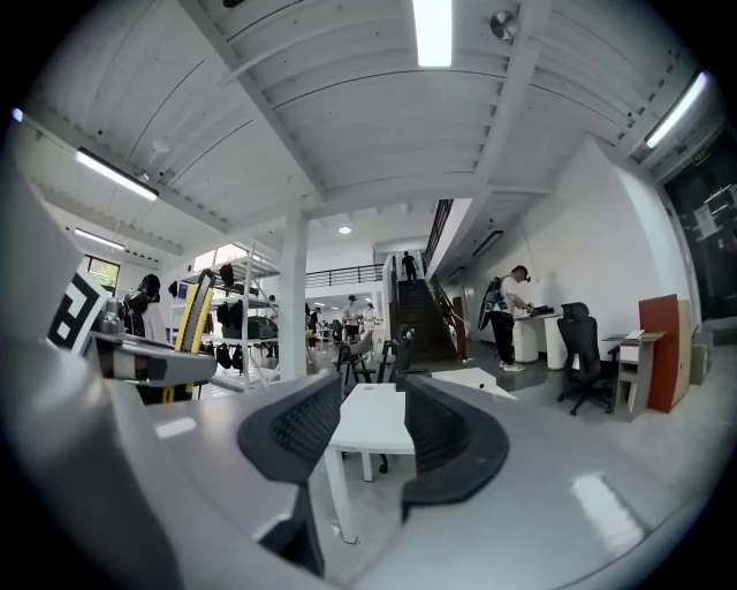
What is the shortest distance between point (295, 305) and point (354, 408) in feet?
4.703

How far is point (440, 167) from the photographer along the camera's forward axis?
1.736m

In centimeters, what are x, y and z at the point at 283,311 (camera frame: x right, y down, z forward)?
(-99.9, 25.8, 180.8)

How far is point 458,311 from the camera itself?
3247mm

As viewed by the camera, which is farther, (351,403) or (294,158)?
(294,158)

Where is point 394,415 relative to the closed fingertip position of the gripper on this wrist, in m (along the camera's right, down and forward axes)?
(0.093, 0.461, 0.503)

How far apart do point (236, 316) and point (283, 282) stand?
2.155 feet

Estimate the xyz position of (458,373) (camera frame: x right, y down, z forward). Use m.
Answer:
(0.493, 0.492, 0.883)

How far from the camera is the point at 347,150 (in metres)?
1.508

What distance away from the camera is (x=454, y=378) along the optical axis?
2.666ft

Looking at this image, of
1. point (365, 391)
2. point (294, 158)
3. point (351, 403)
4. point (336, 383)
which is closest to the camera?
point (336, 383)

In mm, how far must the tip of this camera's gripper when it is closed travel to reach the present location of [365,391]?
957

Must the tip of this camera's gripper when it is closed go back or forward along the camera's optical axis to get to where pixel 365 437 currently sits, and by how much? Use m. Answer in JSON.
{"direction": "forward", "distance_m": 0.363}

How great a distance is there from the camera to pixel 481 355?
3.092m

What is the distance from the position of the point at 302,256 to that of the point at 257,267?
0.562m

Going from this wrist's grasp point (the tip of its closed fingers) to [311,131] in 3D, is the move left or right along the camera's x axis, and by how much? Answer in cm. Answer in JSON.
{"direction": "left", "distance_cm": 56.8}

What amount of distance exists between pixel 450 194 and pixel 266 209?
256.5 centimetres

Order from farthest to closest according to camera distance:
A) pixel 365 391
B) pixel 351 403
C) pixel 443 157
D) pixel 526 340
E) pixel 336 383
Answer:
pixel 526 340, pixel 443 157, pixel 365 391, pixel 351 403, pixel 336 383

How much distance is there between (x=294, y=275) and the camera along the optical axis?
187.7cm

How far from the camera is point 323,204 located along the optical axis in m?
2.019

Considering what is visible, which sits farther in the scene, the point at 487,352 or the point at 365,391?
the point at 487,352

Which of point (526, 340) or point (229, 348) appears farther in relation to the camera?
point (526, 340)

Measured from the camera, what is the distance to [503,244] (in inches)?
122.77

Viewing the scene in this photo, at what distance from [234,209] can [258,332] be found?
1.953m

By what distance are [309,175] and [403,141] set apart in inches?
41.19

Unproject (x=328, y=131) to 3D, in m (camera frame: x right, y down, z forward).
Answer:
(-0.415, -1.466, 1.270)

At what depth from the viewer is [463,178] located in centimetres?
175.4
